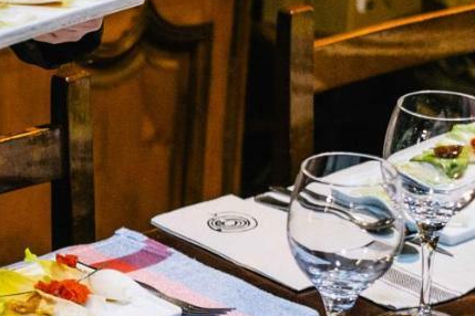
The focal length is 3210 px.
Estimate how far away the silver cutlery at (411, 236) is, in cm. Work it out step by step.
Edges: (255, 195), (419, 243)
Actual span: about 14.1 cm
Span in pixels = sqrt((419 - 255)^2 + (243 - 195)^2) = 171 px
Distance from the camera = focal length * actual span / span in pixels = 3210 * 14.1 / 171 = 264.7 cm
